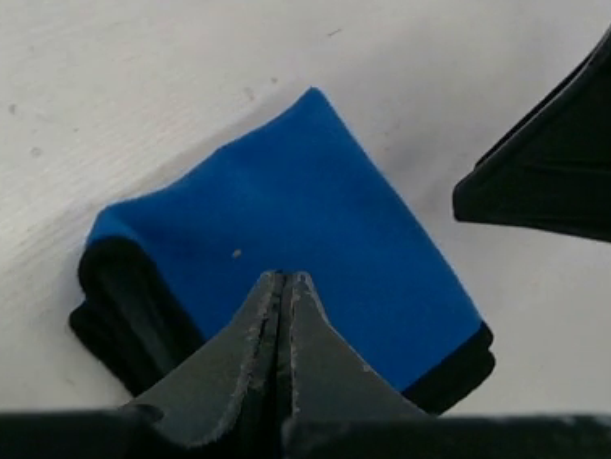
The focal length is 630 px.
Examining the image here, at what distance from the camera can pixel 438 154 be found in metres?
0.336

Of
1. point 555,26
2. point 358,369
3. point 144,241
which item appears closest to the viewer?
point 358,369

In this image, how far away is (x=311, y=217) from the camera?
26.2 centimetres

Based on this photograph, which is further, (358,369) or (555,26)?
(555,26)

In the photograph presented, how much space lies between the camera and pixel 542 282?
0.354 m

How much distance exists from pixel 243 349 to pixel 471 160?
0.274m

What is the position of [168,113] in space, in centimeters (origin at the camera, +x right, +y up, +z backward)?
(-5.9, 5.0, -27.1)

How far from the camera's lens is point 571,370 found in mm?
352

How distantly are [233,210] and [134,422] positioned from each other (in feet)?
0.686

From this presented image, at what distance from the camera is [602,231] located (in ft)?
0.690

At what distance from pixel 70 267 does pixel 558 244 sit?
0.267m

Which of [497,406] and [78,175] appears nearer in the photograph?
[78,175]

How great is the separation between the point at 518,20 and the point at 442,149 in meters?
0.119

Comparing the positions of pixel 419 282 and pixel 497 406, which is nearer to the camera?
pixel 419 282

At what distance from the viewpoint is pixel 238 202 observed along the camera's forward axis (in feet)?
0.804

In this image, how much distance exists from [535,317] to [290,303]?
0.263m

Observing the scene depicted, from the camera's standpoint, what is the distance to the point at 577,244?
0.373 metres

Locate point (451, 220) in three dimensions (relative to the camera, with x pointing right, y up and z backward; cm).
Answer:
(7.7, 0.5, -33.2)

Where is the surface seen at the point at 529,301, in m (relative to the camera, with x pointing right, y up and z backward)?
(0.123, -0.039, -0.347)

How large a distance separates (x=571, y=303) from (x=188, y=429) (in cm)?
33.9

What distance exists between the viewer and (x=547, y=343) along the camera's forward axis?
0.347 metres

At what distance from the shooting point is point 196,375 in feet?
0.290

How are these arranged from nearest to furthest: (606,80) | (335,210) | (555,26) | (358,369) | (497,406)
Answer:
(358,369) < (606,80) < (335,210) < (497,406) < (555,26)
